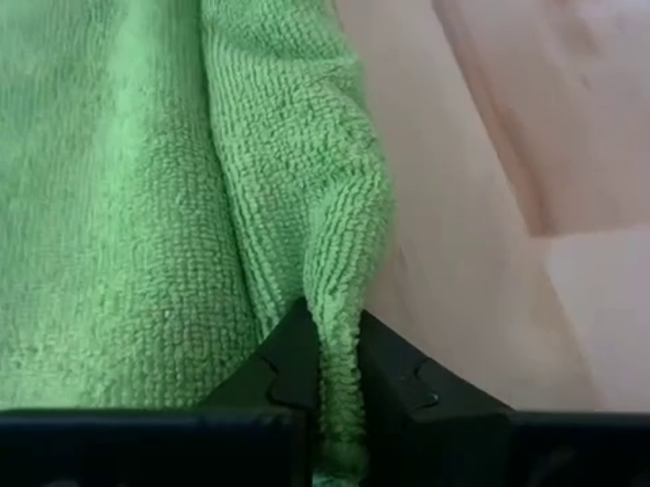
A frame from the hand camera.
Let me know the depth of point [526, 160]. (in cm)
Maybe 12.7 cm.
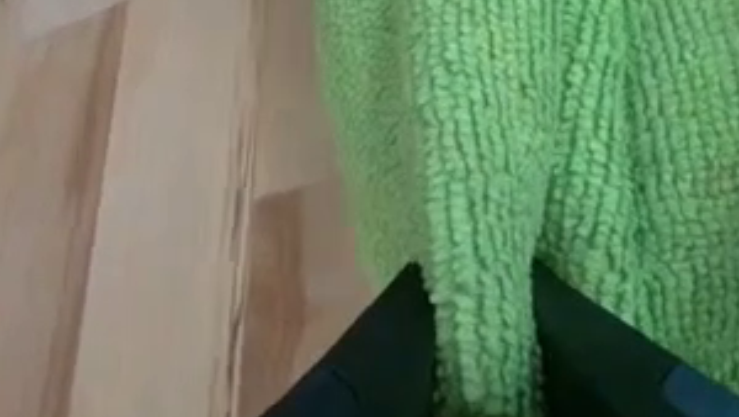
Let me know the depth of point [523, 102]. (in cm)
Maybe 10.5 cm.
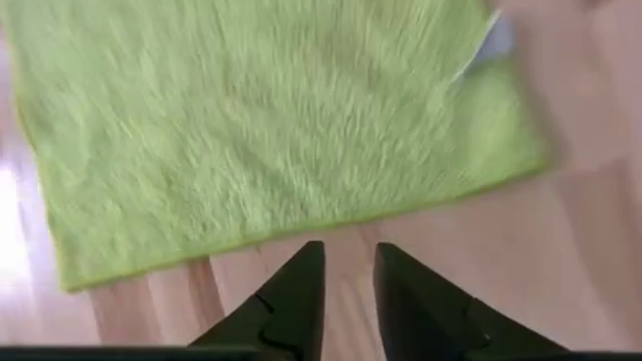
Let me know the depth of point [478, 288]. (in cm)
Maybe 20.3 cm.
